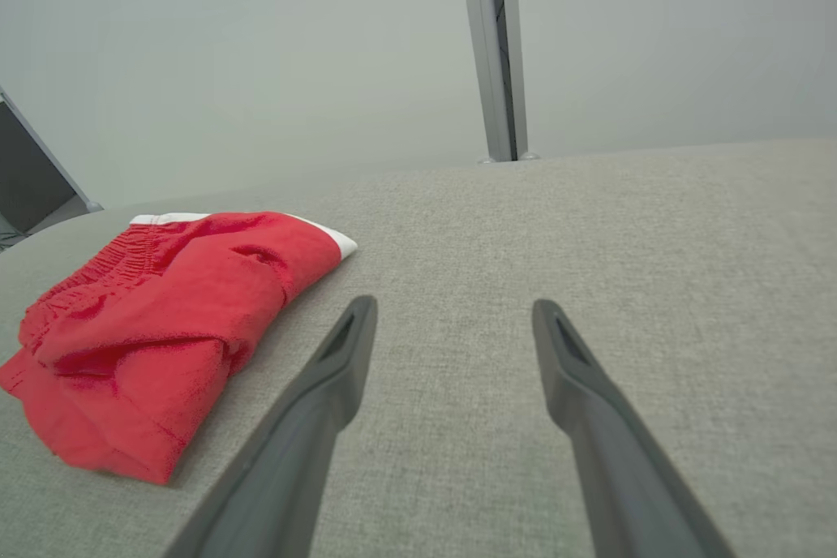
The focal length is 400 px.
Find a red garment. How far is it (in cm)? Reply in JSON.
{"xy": [139, 335], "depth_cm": 16.9}
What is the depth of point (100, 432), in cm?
16.0
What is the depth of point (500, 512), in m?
0.131
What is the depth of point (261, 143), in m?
0.704
